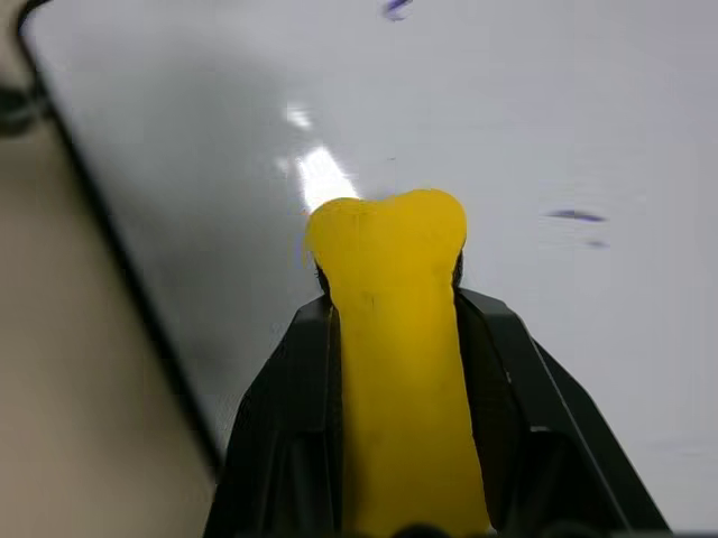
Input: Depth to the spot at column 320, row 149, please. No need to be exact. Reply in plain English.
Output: The image puts the spot at column 320, row 149 at a depth of 13 centimetres.
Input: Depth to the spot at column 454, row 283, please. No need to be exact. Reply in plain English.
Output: The image puts the spot at column 454, row 283 at a depth of 10 centimetres.
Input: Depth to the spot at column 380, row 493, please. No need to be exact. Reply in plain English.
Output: The image puts the spot at column 380, row 493 at a depth of 8 centimetres.
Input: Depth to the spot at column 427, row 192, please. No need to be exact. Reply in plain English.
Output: The image puts the spot at column 427, row 192 at a depth of 10 centimetres.
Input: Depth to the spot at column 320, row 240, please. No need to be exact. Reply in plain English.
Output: The image puts the spot at column 320, row 240 at a depth of 10 centimetres.
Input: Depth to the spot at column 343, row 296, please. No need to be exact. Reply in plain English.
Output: The image puts the spot at column 343, row 296 at a depth of 9 centimetres.
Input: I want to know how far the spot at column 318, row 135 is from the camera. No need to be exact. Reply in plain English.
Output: The camera is separated from the spot at column 318, row 135 by 13 centimetres.
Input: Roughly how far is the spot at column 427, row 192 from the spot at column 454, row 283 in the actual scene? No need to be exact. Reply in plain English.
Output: distance from the spot at column 427, row 192 to the spot at column 454, row 283 is roughly 2 centimetres
